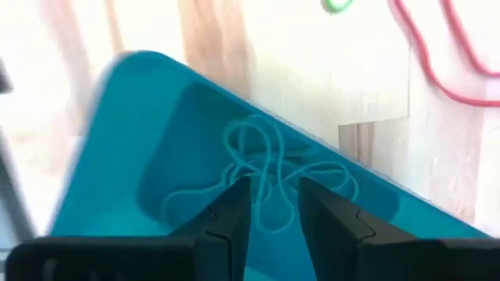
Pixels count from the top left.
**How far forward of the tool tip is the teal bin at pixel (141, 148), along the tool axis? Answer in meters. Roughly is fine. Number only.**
0.05

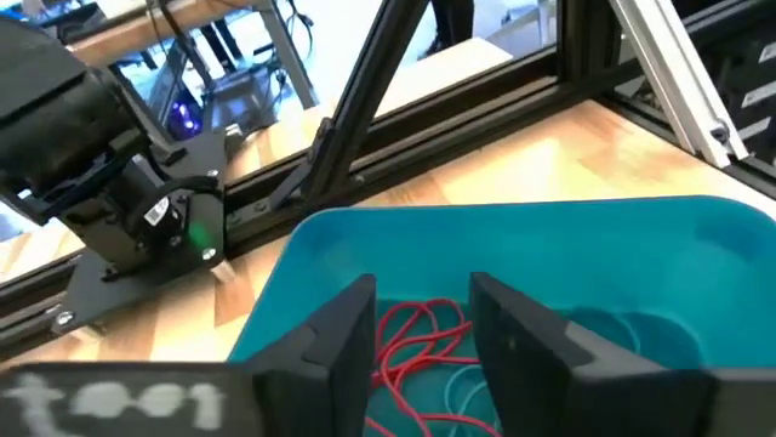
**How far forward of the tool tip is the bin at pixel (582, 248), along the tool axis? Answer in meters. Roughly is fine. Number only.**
0.06

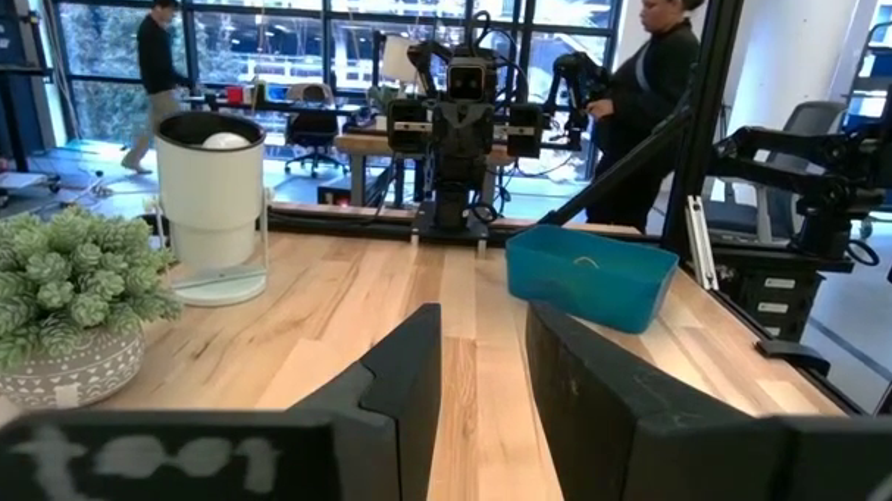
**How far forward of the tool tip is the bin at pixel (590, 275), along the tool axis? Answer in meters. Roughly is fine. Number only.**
0.39

